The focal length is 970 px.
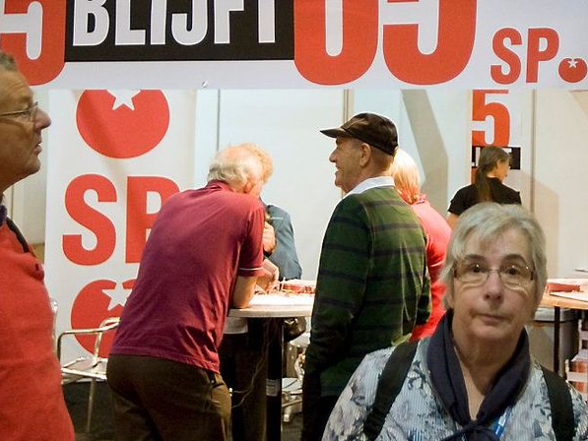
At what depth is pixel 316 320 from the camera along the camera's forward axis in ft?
10.4

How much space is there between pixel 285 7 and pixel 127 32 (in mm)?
621

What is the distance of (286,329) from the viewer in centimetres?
462

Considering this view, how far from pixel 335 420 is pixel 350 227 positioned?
1.32 metres

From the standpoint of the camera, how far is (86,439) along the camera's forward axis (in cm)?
581

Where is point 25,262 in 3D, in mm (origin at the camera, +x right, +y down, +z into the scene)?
(-541, 84, 2008)

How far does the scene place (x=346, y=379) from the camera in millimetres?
3200

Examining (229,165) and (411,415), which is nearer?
(411,415)

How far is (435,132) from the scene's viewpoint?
22.9 ft

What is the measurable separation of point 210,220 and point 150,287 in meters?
0.33

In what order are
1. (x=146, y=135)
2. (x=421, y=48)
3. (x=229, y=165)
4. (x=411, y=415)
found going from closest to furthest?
(x=411, y=415) < (x=421, y=48) < (x=229, y=165) < (x=146, y=135)

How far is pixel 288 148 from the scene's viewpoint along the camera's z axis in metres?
7.04

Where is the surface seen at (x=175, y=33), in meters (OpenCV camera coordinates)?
(-0.43, -0.68, 3.54)

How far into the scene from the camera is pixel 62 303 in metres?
6.44

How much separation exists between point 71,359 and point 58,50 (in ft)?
11.3

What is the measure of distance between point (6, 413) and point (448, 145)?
17.8 ft

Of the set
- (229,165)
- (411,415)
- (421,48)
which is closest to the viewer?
(411,415)

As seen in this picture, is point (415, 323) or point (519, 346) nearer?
point (519, 346)

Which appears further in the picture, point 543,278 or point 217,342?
point 217,342

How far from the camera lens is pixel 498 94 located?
7397 mm

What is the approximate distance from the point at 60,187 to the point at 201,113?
126 cm

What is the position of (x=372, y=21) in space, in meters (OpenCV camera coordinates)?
(0.27, -0.68, 3.26)

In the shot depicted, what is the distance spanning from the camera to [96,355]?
592cm
